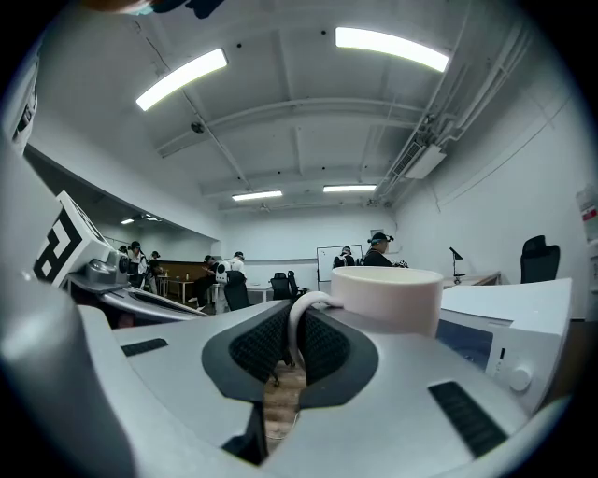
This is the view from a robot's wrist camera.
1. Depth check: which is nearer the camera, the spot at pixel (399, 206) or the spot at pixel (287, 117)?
spot at pixel (287, 117)
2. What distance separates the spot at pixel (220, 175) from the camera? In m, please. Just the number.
3.23
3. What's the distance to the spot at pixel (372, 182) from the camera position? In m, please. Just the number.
3.41
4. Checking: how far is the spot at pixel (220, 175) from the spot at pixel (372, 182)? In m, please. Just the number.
3.97
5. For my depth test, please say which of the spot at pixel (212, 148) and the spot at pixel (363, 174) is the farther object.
spot at pixel (363, 174)
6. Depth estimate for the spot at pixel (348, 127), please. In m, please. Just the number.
2.11
